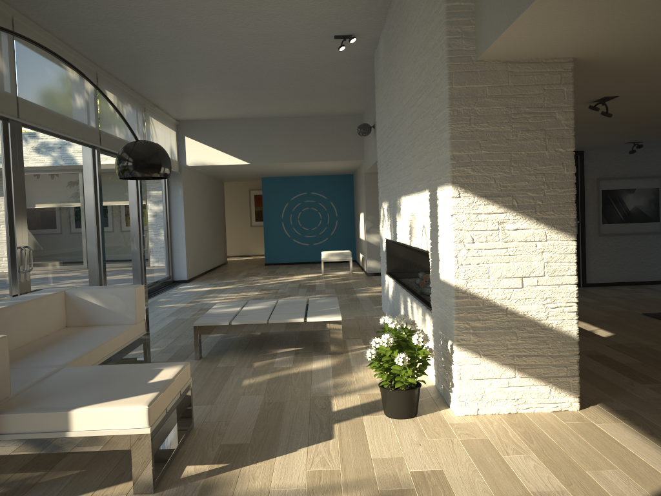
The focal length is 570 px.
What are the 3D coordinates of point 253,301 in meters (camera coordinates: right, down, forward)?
(-0.79, 0.62, 5.86)

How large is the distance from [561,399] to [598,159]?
5.95 m

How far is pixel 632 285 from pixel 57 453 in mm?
7840

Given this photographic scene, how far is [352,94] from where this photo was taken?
29.5 feet

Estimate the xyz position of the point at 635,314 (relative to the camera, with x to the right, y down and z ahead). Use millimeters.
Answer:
(3194, 777, 5994)

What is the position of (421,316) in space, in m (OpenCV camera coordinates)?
(0.67, 0.56, 4.20)

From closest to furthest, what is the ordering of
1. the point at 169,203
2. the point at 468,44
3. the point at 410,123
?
1. the point at 468,44
2. the point at 410,123
3. the point at 169,203

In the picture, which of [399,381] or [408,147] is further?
[408,147]

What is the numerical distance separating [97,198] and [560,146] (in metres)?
5.51

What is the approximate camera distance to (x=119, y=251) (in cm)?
787

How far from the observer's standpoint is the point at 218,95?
342 inches

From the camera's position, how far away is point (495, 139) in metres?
3.13

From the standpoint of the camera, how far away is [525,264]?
3162mm

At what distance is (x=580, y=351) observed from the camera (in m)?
4.53

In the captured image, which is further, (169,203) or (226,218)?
(226,218)

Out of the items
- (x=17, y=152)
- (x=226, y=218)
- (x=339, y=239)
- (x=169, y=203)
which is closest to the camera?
(x=17, y=152)

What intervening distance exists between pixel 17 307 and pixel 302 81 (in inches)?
211

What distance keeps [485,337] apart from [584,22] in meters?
1.65

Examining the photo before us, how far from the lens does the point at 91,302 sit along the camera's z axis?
4.34m

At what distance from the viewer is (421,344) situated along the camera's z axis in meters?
3.07

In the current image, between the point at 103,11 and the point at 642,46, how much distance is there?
14.4 ft

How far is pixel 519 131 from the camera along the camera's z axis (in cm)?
313

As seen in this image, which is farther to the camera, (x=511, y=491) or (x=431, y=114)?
(x=431, y=114)
